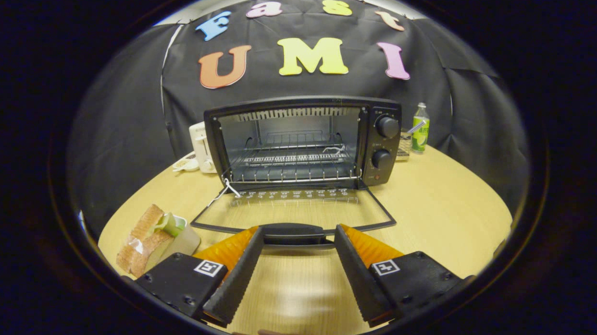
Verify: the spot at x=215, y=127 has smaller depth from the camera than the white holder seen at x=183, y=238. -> no
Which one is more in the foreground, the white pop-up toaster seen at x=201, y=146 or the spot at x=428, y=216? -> The closer one is the spot at x=428, y=216.
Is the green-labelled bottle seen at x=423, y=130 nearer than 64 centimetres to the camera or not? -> yes
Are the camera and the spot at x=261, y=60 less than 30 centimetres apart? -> no
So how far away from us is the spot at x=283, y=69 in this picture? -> Roughly 60.9 centimetres from the viewpoint.
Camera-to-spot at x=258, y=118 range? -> Close to 23.8 centimetres.
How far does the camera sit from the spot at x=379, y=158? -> Looks like 23.6 centimetres.
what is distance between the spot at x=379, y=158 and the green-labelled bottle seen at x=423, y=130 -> ~32.9 centimetres
